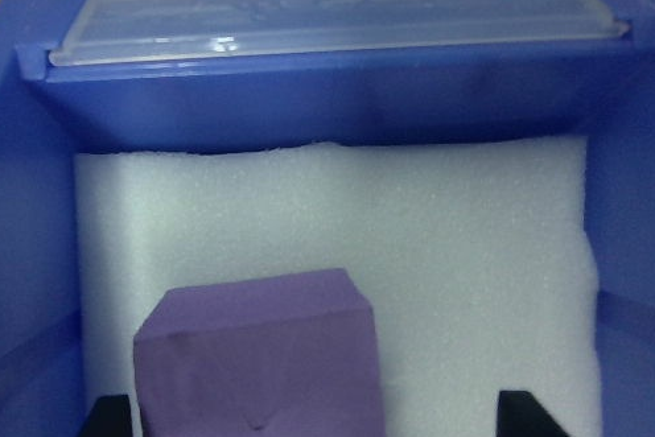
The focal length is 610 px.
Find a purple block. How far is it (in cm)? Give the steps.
Location: (259, 402)
Edges: (140, 412), (381, 385)
Size in the image = sqrt((381 - 140)^2 + (412 - 385)^2) = 243 px
Actual size ≈ 5.8 cm
Depth = focal length * actual size / size in the image = 610 * 5.8 / 243 = 14.6 cm
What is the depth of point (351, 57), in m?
0.167
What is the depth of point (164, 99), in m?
0.180
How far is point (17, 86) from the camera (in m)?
0.168
